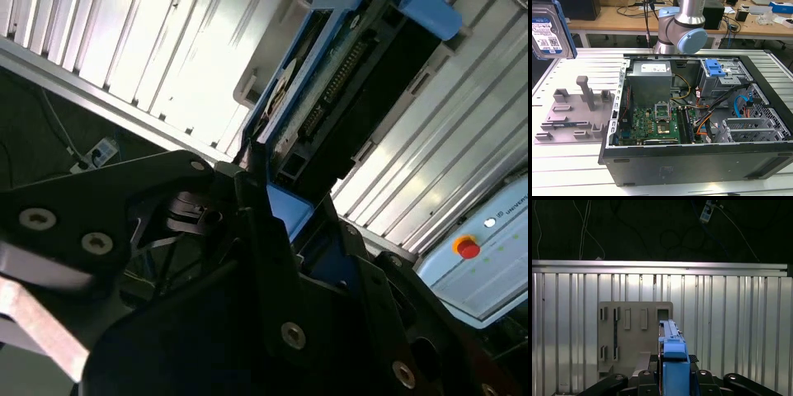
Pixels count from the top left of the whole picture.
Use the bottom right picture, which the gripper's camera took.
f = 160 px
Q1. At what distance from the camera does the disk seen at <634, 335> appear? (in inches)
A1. Approximately 17.8 inches.

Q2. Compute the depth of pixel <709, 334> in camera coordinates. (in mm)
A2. Roughly 468 millimeters.

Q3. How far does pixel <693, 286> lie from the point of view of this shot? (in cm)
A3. It's 46.2 centimeters away.

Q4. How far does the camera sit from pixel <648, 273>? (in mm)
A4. Around 460 millimeters.

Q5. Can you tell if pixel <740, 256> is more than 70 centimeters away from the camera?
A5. yes

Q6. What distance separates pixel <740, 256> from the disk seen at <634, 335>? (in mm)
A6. Roughly 1182 millimeters in a straight line.

